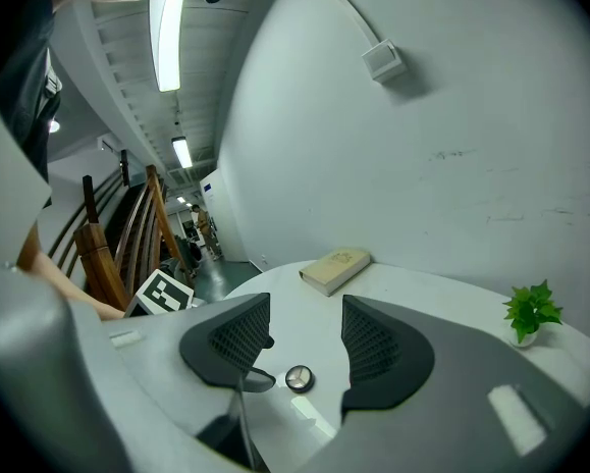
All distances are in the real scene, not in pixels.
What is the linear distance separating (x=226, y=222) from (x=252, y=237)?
4.660ft

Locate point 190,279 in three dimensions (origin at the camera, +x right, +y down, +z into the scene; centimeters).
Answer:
(-180.0, 76.7, 236.6)

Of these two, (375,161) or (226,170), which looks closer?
(375,161)

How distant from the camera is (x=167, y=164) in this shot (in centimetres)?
262.0

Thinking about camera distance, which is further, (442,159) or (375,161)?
(375,161)

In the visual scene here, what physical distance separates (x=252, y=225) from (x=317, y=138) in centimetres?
151.7

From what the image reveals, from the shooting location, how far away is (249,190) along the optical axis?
151.1 centimetres

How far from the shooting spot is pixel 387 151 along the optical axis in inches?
13.30

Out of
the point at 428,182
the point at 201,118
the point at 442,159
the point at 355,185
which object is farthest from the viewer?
the point at 201,118

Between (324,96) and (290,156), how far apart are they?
341mm

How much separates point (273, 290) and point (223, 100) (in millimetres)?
2169

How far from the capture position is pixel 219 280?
8.856 ft

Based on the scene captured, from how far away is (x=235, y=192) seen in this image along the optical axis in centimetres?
210.3

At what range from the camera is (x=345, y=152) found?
450mm

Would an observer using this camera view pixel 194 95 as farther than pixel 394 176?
Yes

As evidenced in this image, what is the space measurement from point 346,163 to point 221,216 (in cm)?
326.3

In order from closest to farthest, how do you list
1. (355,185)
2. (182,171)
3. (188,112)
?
(355,185)
(188,112)
(182,171)

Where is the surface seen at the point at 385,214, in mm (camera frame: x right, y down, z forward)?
(277, -64, 422)

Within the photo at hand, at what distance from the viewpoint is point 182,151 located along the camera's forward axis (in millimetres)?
1961

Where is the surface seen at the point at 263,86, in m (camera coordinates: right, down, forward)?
(-0.203, -0.879, 0.663)

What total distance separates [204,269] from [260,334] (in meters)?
4.154

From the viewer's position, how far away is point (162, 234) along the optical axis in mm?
2229

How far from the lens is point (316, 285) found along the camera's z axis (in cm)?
48.5
